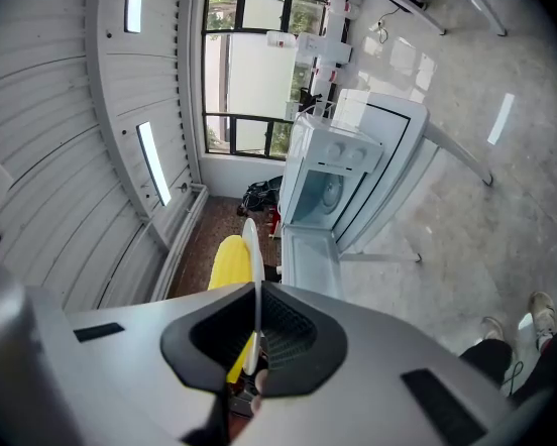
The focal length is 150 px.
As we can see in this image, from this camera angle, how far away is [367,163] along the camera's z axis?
44.0 centimetres

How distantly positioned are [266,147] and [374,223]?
3481 millimetres

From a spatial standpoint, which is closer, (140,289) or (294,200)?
(294,200)

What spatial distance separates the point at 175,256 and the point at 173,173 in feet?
5.57

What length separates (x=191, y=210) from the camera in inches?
117.58

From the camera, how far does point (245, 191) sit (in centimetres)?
392.7

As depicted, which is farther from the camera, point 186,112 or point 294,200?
point 186,112

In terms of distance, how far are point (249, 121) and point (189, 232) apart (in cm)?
281.8

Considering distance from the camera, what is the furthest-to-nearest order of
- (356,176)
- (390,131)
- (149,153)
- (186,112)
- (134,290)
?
(186,112) → (134,290) → (149,153) → (356,176) → (390,131)

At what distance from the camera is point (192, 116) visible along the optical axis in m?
2.41

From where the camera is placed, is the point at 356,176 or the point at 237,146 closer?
the point at 356,176

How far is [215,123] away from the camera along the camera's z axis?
286.2cm

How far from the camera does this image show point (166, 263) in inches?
84.48

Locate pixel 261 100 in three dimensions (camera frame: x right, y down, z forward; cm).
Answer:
(-29.3, -253.5, 256.4)

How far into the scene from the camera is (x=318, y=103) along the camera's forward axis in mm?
2170

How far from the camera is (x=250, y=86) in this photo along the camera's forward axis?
232.4 centimetres

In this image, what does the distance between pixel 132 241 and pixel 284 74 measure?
13.089ft

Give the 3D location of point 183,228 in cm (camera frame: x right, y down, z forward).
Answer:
(-188.6, 13.8, 267.9)

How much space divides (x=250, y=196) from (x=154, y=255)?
216.9 cm

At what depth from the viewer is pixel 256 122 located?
2932 mm

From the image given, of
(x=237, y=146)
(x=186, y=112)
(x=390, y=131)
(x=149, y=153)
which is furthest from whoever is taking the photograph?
(x=237, y=146)

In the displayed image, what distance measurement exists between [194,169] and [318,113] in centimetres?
304.0

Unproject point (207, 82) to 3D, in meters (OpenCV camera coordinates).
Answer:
(-1.392, -2.869, 2.142)
